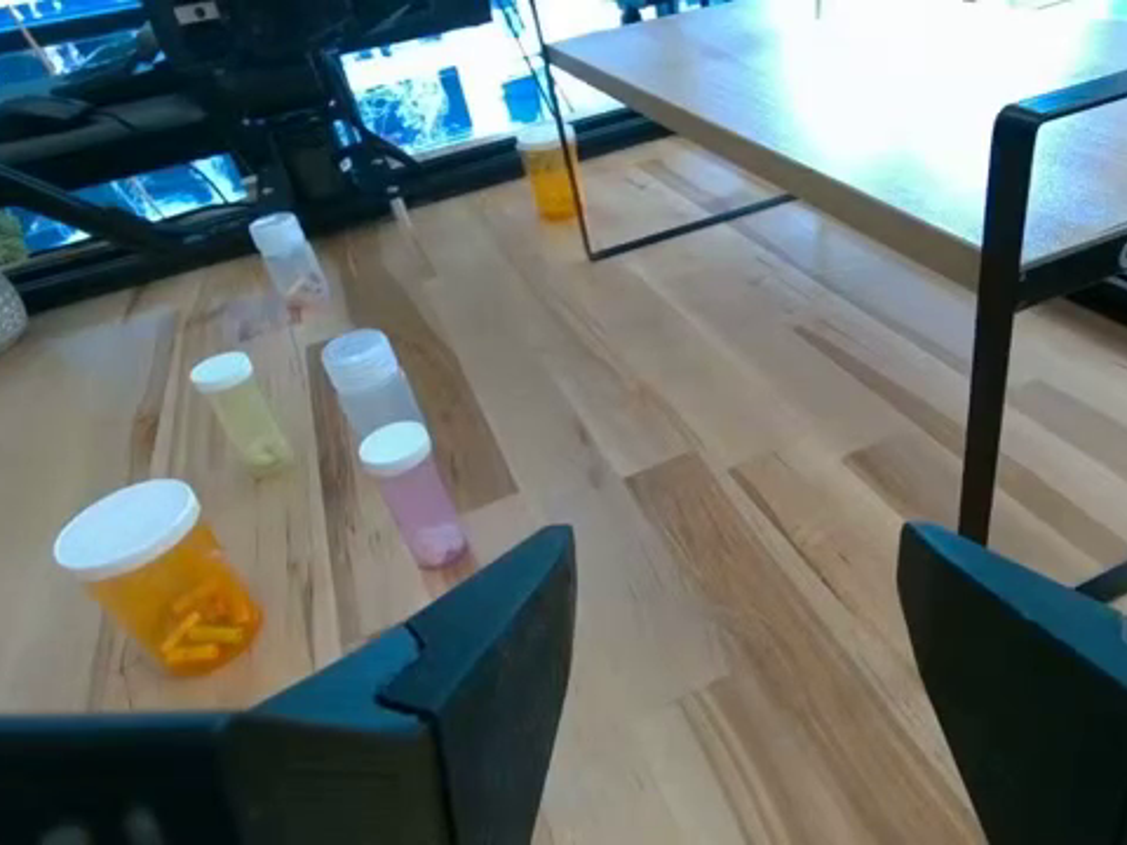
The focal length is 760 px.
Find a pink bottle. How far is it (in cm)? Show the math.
Position in the image: (397, 461)
Edge pixels: (388, 509), (440, 482)
Span in pixels = sqrt((440 - 388)^2 + (509 - 482)^2) = 59 px
Physical span: about 2.3 cm
Depth = focal length * physical span / span in pixels = 760 * 2.3 / 59 = 29.6 cm
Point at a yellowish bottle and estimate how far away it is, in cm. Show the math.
Position in the image: (226, 372)
Edge pixels: (214, 358), (271, 471)
Span in pixels = sqrt((271 - 214)^2 + (471 - 358)^2) = 127 px
Physical span: about 6.4 cm
Depth = focal length * physical span / span in pixels = 760 * 6.4 / 127 = 38.3 cm
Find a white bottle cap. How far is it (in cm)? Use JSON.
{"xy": [123, 531], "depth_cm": 26.4}
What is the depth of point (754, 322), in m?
0.454
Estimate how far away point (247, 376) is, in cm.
36.7
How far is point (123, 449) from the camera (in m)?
0.432
